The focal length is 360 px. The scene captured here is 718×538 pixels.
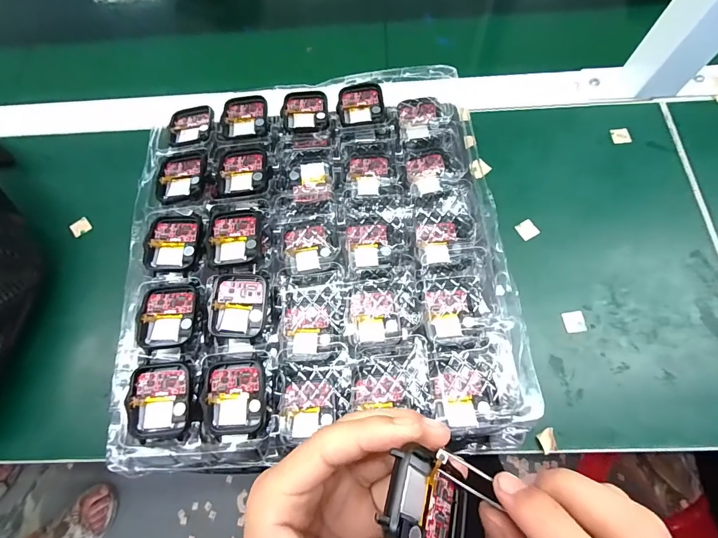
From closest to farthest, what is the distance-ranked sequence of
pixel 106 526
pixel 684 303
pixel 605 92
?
pixel 684 303 → pixel 605 92 → pixel 106 526

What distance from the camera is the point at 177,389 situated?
0.735ft

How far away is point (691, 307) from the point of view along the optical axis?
0.275m

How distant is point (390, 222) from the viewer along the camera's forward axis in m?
0.265

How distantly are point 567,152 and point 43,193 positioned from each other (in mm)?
483

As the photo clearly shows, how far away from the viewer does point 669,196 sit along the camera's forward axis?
306 mm

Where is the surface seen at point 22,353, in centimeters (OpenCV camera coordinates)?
(-26.6, 6.7, 28.2)

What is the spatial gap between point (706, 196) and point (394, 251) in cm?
28.0

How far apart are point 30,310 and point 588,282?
45.0 centimetres

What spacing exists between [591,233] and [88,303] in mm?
445

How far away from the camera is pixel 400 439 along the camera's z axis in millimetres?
147

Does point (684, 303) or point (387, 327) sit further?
point (684, 303)

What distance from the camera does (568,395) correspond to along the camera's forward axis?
0.260 m

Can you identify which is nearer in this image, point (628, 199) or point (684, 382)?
point (684, 382)

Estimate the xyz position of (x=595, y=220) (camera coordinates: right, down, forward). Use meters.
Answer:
(0.201, -0.041, 0.303)

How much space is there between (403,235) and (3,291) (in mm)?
304

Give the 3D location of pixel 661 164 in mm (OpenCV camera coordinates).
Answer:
(268, -93, 316)

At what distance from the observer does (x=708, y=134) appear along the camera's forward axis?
12.73 inches

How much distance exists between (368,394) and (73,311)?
0.273 m

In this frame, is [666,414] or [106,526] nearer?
[666,414]

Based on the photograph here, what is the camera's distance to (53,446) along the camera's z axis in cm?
28.5

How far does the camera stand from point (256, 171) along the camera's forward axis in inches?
10.99

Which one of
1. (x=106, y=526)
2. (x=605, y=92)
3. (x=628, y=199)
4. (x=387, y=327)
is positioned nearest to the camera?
(x=387, y=327)
